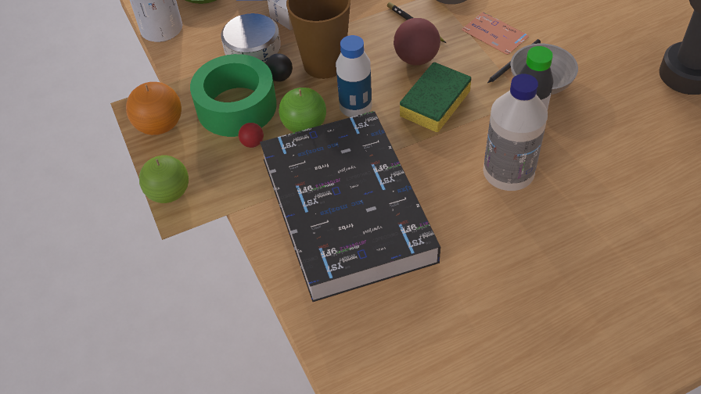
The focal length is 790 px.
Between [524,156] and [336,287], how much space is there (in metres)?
0.275

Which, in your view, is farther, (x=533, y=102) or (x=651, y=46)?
(x=651, y=46)

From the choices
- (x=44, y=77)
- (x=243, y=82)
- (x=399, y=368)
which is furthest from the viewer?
(x=44, y=77)

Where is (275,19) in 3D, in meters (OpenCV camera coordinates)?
(-0.117, -0.275, 1.220)

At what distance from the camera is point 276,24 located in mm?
1168

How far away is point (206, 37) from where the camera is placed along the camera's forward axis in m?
1.206

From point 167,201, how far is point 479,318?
0.410m

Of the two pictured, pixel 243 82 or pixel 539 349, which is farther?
pixel 243 82

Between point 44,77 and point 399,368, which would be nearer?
point 399,368

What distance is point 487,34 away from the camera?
1.181 meters

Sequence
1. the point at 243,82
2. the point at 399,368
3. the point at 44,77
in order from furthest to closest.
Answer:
1. the point at 44,77
2. the point at 243,82
3. the point at 399,368

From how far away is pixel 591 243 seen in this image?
3.108 ft

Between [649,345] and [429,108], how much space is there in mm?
406

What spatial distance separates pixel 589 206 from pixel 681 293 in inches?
5.91

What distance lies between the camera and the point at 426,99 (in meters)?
1.065

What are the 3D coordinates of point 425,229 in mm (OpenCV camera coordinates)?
(88, 38, 927)

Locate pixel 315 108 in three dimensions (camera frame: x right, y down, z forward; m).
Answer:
(-0.046, -0.116, 1.036)

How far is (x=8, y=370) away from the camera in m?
1.697

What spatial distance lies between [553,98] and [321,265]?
428 millimetres

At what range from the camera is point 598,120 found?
106.7 cm

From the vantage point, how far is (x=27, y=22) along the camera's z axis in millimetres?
2407

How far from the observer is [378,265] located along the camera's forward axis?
0.899 m

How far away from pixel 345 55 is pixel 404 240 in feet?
0.855
